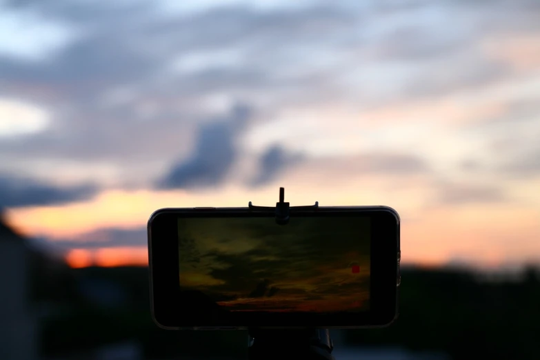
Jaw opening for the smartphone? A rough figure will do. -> 7 cm
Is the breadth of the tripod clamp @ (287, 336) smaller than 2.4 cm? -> No
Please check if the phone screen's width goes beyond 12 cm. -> No
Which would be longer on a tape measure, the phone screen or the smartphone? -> The smartphone is bigger in reality.
